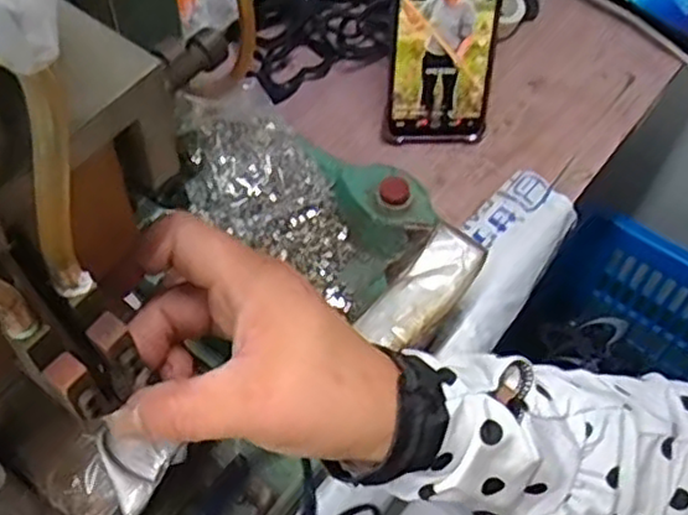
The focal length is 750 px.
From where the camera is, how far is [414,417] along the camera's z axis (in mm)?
263

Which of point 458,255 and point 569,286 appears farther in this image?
point 569,286

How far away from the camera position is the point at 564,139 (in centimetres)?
63.0

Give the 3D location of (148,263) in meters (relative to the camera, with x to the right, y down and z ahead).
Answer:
(-0.069, 0.002, 0.259)

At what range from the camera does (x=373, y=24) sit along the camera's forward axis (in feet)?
2.163

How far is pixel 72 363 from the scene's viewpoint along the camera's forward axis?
215mm

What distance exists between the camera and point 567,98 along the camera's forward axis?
65.0 centimetres

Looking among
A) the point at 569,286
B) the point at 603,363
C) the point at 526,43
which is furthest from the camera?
the point at 569,286

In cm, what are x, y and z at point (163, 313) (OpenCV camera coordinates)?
(-6.7, 2.1, 27.1)

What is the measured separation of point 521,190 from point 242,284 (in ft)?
1.254

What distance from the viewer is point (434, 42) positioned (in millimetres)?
572

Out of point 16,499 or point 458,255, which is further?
point 458,255

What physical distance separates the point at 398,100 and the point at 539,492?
360mm

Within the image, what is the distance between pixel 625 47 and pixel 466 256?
1.094 ft

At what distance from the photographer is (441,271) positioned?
18.37 inches

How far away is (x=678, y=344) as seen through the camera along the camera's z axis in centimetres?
110.0

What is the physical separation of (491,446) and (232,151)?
283 millimetres

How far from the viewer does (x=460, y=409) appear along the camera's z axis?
0.903 feet

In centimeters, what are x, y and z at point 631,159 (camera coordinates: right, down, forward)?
(43.3, -14.8, 119.6)

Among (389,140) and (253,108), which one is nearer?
(253,108)

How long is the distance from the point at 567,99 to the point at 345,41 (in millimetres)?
192

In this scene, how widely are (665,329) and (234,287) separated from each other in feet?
3.205

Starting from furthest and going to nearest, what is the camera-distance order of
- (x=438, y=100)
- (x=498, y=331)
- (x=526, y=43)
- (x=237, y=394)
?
(x=526, y=43)
(x=438, y=100)
(x=498, y=331)
(x=237, y=394)
